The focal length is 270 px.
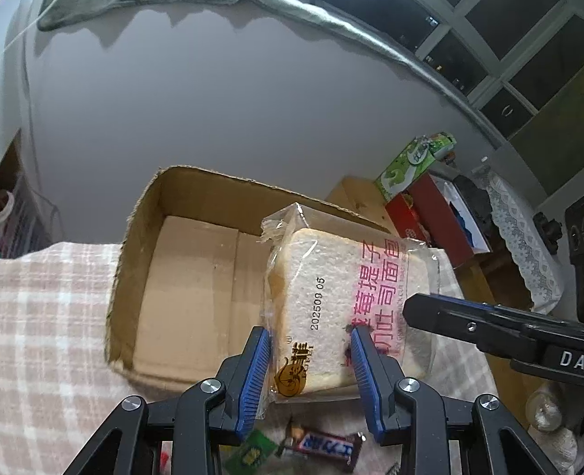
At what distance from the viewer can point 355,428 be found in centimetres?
21.0

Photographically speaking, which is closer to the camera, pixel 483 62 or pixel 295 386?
pixel 295 386

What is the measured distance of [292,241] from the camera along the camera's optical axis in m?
0.120

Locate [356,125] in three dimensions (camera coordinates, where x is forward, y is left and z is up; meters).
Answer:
(0.703, -0.174, 0.316)

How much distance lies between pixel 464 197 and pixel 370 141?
0.456 meters

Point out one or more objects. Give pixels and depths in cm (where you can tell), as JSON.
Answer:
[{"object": "open cardboard box", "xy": [183, 288], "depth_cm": 21.8}, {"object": "red box", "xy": [427, 217], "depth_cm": 77.9}, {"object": "green sweet", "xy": [247, 456], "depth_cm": 15.9}, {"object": "checked tablecloth", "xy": [28, 332]}]

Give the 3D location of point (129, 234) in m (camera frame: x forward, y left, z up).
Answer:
(0.165, 0.113, 0.005)

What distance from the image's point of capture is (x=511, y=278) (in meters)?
1.131

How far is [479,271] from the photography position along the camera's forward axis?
100.2 centimetres

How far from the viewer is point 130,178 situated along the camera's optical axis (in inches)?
24.63

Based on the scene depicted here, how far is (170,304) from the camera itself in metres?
0.206

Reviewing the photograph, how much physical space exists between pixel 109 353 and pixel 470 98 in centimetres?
231.7

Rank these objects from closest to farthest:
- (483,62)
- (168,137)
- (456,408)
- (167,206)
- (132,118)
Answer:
(456,408)
(167,206)
(132,118)
(168,137)
(483,62)

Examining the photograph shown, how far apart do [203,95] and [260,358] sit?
0.577m

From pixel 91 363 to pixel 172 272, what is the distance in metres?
0.109

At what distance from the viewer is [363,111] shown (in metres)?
0.663

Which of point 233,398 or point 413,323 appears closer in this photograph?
point 233,398

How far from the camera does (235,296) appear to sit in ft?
0.773
